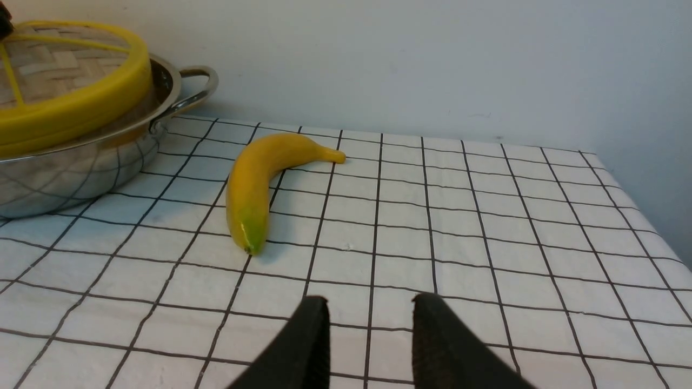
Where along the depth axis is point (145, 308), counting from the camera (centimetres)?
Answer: 32.9 cm
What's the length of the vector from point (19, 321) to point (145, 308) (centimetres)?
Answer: 7.4 cm
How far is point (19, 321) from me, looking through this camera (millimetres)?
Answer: 310 mm
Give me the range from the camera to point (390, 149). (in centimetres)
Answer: 55.1 cm
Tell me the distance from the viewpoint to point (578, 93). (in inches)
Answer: 21.7 in
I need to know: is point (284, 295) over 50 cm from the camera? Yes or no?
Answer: no
